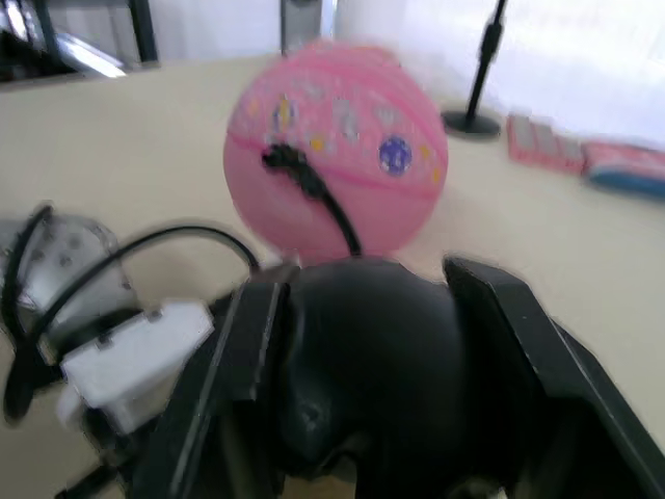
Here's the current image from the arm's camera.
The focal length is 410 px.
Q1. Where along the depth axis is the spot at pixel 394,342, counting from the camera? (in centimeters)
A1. The camera is 6.6 cm from the spot at pixel 394,342.

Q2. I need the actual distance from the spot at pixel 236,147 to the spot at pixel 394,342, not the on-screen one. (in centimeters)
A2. It's about 23.6 cm.

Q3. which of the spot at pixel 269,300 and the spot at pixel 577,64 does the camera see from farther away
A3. That would be the spot at pixel 577,64.

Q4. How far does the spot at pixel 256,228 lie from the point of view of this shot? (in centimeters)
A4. It's roughly 29.5 cm from the lens.

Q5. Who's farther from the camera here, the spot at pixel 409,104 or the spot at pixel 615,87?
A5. It's the spot at pixel 615,87.

